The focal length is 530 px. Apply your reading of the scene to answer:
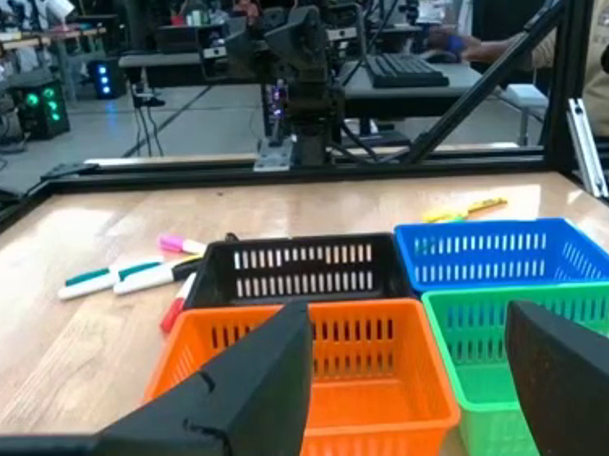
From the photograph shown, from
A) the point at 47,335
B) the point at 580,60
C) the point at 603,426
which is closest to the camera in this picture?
the point at 603,426

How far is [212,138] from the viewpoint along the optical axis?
3.33 metres

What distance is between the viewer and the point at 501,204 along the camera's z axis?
0.64 meters

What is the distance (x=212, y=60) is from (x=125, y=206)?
22.9cm

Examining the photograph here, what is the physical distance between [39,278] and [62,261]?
0.116 ft

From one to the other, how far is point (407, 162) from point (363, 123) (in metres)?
0.42

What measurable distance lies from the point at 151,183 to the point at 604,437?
2.441 ft

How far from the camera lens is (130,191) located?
75.6 centimetres

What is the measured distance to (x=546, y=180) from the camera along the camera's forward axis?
72.1cm

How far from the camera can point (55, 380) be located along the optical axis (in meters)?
0.38

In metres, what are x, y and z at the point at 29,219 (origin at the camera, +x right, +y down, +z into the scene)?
(-0.333, -0.011, 0.674)

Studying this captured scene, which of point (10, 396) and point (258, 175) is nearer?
point (10, 396)

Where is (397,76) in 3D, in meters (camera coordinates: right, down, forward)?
(0.200, -0.322, 1.103)

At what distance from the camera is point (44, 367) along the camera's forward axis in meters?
0.39

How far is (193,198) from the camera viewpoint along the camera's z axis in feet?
2.35

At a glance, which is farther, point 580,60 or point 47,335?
point 580,60

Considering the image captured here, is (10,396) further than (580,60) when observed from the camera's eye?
No

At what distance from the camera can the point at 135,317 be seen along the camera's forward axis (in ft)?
1.47

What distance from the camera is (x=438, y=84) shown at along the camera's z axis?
1.08 meters

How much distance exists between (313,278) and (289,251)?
3.1 centimetres

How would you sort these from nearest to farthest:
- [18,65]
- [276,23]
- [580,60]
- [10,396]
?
[10,396]
[276,23]
[580,60]
[18,65]

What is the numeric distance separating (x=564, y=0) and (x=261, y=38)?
1.354 feet

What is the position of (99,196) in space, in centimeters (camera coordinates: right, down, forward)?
(-27.5, -4.3, 73.9)
